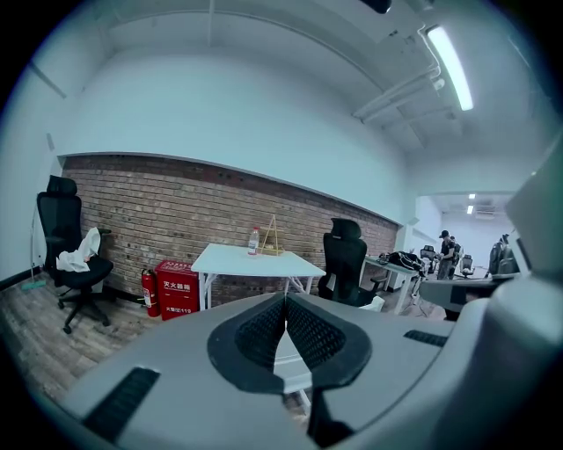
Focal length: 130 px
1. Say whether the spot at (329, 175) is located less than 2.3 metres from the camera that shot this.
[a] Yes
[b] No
a
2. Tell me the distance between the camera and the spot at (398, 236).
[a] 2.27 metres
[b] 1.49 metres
a
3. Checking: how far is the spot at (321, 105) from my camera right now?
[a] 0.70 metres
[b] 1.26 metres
b
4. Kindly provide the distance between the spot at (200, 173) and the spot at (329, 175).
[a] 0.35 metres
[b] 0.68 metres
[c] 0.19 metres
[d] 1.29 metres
d
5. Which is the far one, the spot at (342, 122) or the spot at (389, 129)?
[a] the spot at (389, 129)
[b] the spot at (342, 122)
a
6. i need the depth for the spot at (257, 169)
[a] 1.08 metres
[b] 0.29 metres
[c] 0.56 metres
a
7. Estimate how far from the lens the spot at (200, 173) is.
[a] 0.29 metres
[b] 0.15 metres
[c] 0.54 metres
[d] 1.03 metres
d
